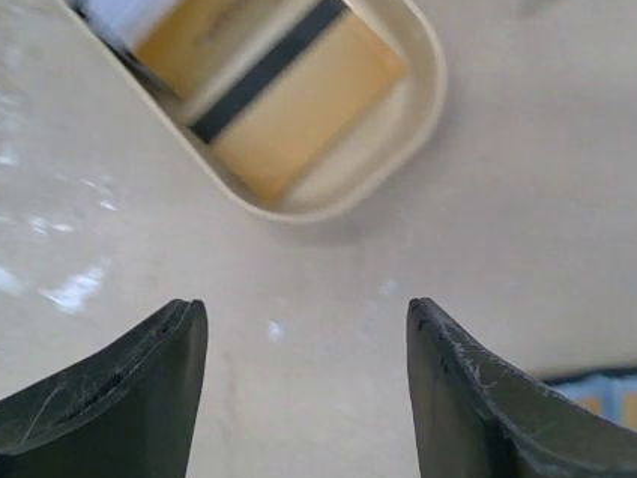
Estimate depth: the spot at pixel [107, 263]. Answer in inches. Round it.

around 11 in

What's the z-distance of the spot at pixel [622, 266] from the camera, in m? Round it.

around 0.30 m

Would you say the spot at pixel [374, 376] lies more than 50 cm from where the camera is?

nope

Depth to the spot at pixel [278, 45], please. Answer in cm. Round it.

around 27 cm

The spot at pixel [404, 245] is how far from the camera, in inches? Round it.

around 12 in

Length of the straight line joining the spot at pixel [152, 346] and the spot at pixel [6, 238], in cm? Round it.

around 20 cm

